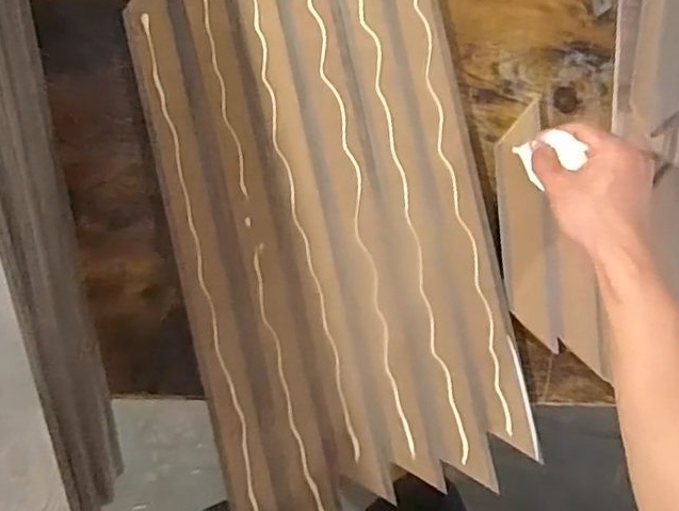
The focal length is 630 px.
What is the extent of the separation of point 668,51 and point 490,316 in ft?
0.99

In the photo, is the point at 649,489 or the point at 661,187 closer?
the point at 649,489

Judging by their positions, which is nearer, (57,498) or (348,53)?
(57,498)

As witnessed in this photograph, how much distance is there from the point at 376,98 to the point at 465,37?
0.10m

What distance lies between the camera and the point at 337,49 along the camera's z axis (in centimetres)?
54.9

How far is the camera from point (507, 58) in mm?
569

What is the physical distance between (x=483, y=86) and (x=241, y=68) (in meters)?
0.22

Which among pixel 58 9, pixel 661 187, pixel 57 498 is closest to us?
pixel 57 498

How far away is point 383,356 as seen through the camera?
0.54 m

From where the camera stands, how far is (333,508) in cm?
52.7

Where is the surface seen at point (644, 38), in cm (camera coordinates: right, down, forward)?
(28.6, -20.3, 58.1)

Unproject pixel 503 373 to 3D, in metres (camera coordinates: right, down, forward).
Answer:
(0.146, 0.105, 0.557)

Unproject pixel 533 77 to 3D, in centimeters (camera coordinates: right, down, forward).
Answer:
(18.0, -16.5, 57.5)

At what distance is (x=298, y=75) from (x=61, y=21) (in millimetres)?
201

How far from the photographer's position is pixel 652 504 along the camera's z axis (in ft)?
1.33

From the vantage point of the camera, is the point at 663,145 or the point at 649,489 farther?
the point at 663,145

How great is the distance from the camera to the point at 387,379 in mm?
538

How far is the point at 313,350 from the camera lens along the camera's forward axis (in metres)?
0.53

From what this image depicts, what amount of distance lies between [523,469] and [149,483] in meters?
0.85

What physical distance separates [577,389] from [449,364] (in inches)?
4.99

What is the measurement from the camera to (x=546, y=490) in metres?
1.43

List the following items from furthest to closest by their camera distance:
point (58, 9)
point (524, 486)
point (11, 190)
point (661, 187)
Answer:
1. point (524, 486)
2. point (661, 187)
3. point (58, 9)
4. point (11, 190)

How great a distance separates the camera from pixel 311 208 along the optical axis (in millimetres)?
539
